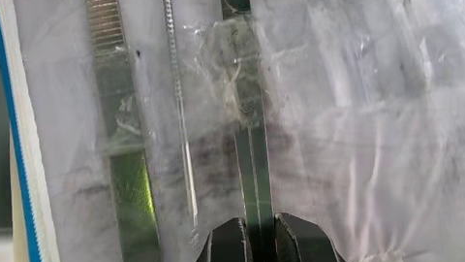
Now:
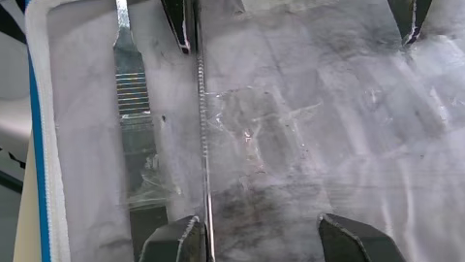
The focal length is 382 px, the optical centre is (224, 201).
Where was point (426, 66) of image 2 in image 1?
[422, 11]
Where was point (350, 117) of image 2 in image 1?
[333, 66]
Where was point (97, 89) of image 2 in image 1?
[65, 14]
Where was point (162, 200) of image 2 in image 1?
[137, 146]
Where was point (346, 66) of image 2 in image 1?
[338, 3]
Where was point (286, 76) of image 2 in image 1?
[272, 10]
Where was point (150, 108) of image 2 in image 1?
[124, 40]
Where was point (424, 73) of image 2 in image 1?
[419, 19]
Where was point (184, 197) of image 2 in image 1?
[159, 142]
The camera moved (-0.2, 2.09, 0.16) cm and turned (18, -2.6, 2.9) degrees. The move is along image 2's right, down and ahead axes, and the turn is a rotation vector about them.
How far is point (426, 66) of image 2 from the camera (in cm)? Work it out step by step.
In image 1: (422, 11)
Lens distortion: small
Without the rotation = (422, 11) rotated by (-18, 2.6, -2.9) degrees = (417, 133)
Disparity in y = 133 - 66 = 67 px
Pixels from centre = 133 - 201 = -68 px
Depth = (focal length * move down - pixels from centre * move ahead) / disparity = (382 * 2.09 - (-68) * 0.16) / 67 = (798.38 - (-10.88)) / 67 = 809.26 / 67 = 12.1 cm
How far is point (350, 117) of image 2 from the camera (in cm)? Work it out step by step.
In image 1: (333, 66)
Lens distortion: small
Without the rotation = (333, 66) rotated by (-18, 2.6, -2.9) degrees = (341, 185)
Disparity in y = 185 - 117 = 68 px
Pixels from centre = 185 - 201 = -16 px
Depth = (focal length * move down - pixels from centre * move ahead) / disparity = (382 * 2.09 - (-16) * 0.16) / 68 = (798.38 - (-2.56)) / 68 = 800.94 / 68 = 11.8 cm
